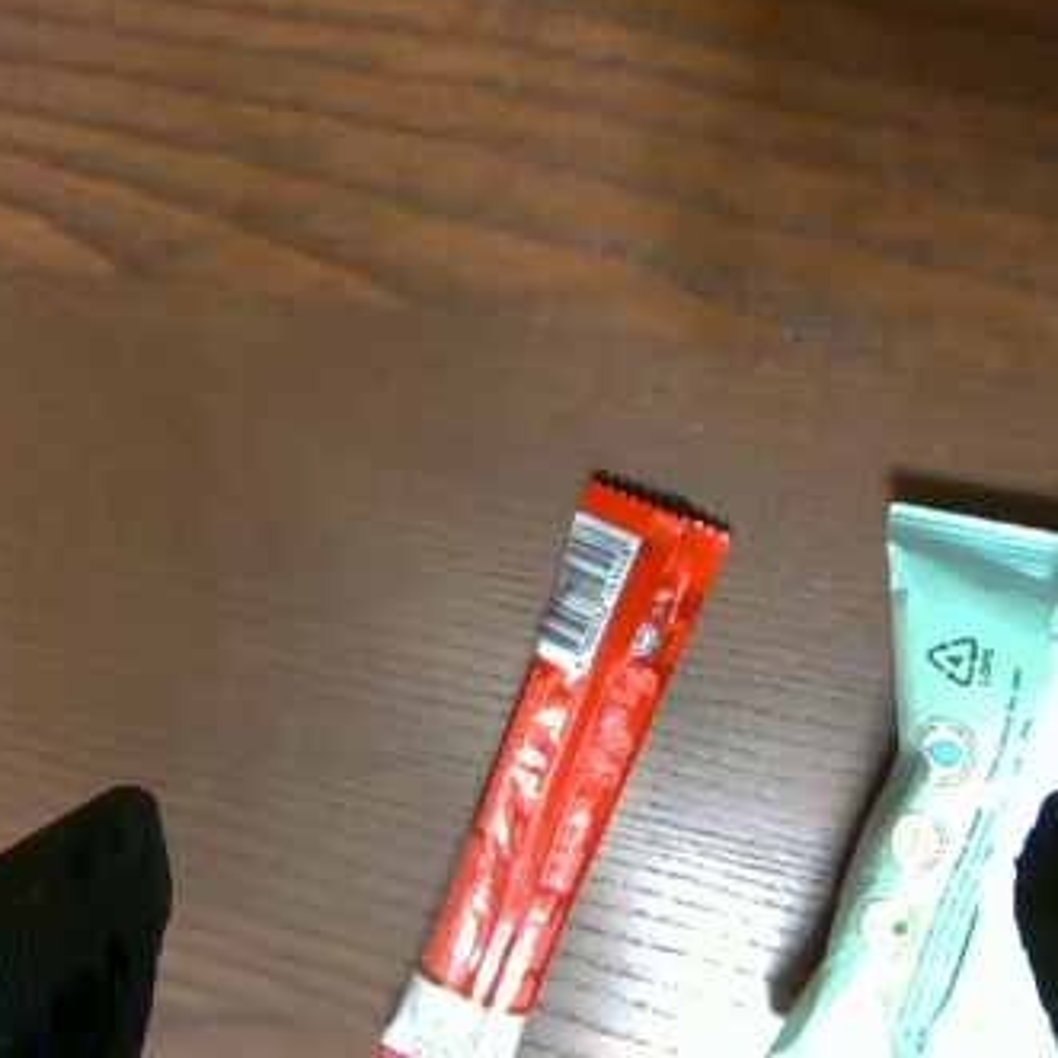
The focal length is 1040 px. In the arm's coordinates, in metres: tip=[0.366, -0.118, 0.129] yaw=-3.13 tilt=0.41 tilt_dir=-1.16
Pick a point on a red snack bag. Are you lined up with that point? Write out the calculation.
Red snack bag: at (644, 557)
Where the gripper would land: (679, 593)
Gap right in the image ≈ -0.008 m
Gap up in the image ≈ 0.007 m
Image right, in the arm's axes = (cos(yaw), sin(yaw)) = (cos(-3.13), sin(-3.13)) = (-1.000, -0.012)
Image up, in the arm's axes = (-sin(yaw), cos(yaw)) = (0.012, -1.000)
Move = gap right × image right + gap up × image up = -0.008 × (-1.000, -0.012) + 0.007 × (0.012, -1.000) = (0.008, -0.007) m
Target = tip + move = (0.366, -0.118) + (0.008, -0.007) = (0.374, -0.125) m
Distance to move = √(0.008² + (-0.007)²) = 0.011 m
Lined up (within 0.02 m)? 0.011 < 0.02, so yes
